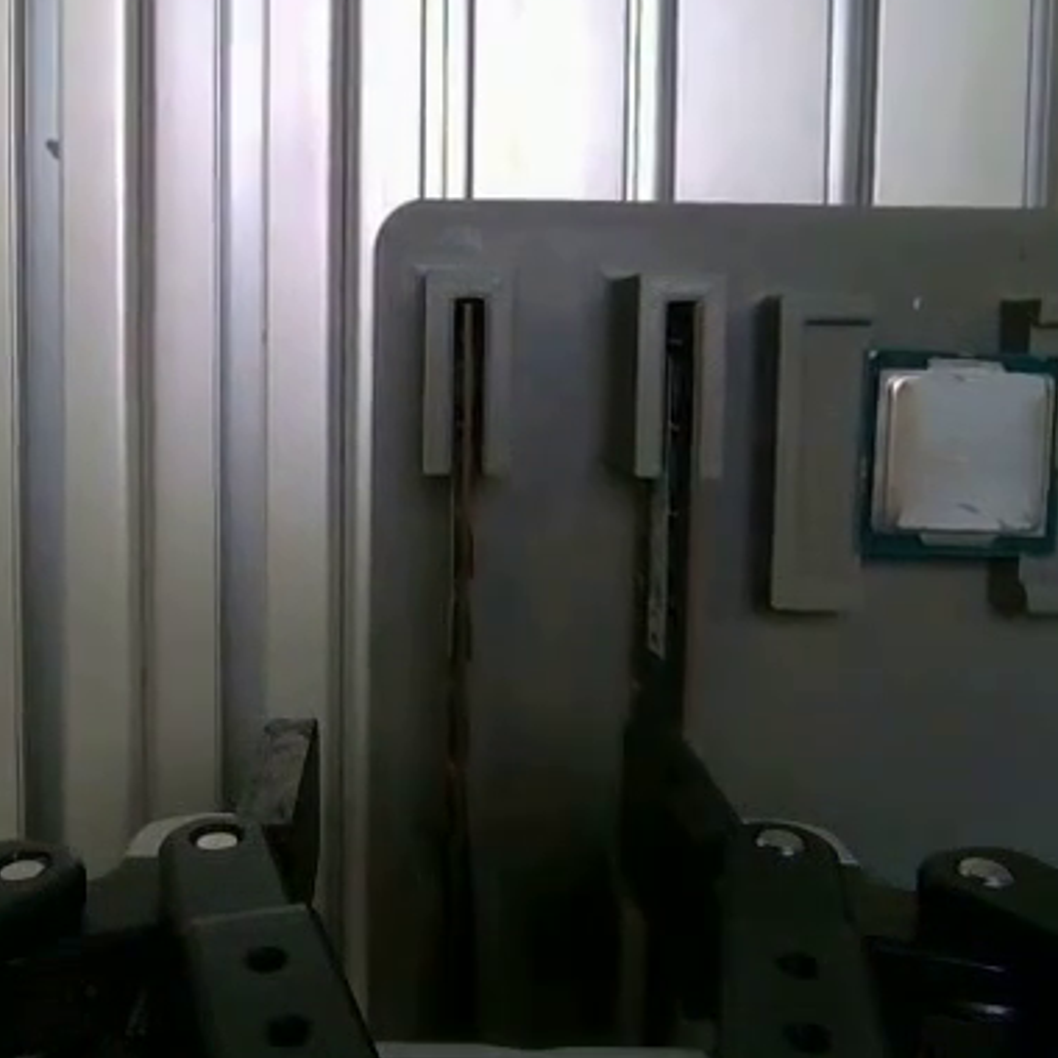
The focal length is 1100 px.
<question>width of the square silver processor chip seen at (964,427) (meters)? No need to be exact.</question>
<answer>0.03m</answer>
